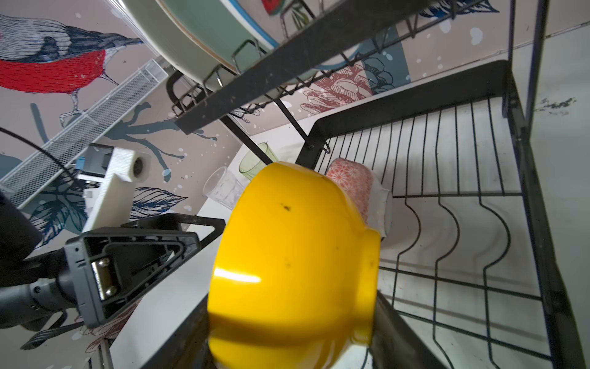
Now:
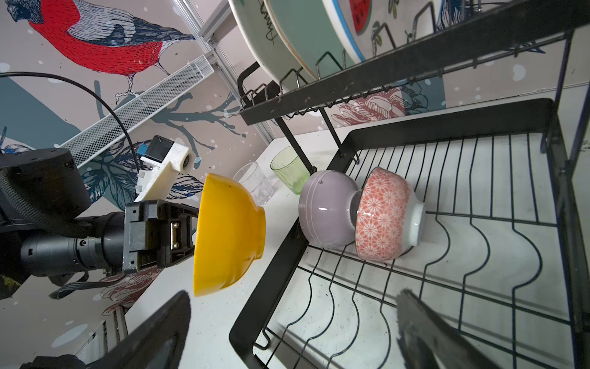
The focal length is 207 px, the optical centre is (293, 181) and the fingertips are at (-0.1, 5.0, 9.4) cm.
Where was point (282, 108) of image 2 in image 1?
[212, 111]
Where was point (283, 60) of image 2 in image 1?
[202, 57]
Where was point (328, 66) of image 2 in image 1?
[246, 57]
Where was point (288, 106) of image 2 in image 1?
[217, 109]
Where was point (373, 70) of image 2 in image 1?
[288, 56]
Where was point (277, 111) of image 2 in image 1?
[208, 116]
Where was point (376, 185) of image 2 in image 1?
[335, 179]
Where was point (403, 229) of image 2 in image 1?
[368, 223]
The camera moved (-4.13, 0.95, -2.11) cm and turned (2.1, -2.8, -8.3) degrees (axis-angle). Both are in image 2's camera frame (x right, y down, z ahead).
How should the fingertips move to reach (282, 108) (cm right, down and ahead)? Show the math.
In image 1: (212, 111)
Lens distortion: small
With the camera's turn undone = (212, 111) rotated by (-2.1, 2.8, 8.3) degrees = (234, 111)
Shift in x = 234 - 282 = -48 px
Pixels from centre = 234 - 293 = -59 px
Depth = (focal length · move right - pixels from centre · move ahead) / shift = (207 · (-4.13) - (-59) · (-2.11)) / (-48) = (-854.91 - 124.49) / (-48) = -979.4 / (-48) = 20.4 cm
Right of the camera ≈ -1.1 cm
Down from the camera ≈ -6.8 cm
From the fingertips = (right, down, depth) - fingertips = (-1.1, -6.8, 20.4) - (-0.1, 5.0, 9.4) = (-1.0, -11.8, 11.0) cm
Between the fingers? no
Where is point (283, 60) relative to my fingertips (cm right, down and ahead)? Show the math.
In image 1: (202, 57)
Lens distortion: small
With the camera's turn undone = (202, 57) rotated by (-2.1, 2.8, 8.3) degrees = (233, 59)
Shift in x = 233 - 283 = -50 px
Pixels from centre = 233 - 293 = -60 px
Depth = (focal length · move right - pixels from centre · move ahead) / shift = (207 · (-4.13) - (-60) · (-2.11)) / (-50) = (-854.91 - 126.6) / (-50) = -981.51 / (-50) = 19.6 cm
Right of the camera ≈ -1.0 cm
Down from the camera ≈ -10.8 cm
From the fingertips = (right, down, depth) - fingertips = (-1.0, -10.8, 19.6) - (-0.1, 5.0, 9.4) = (-0.9, -15.8, 10.2) cm
Between the fingers? no
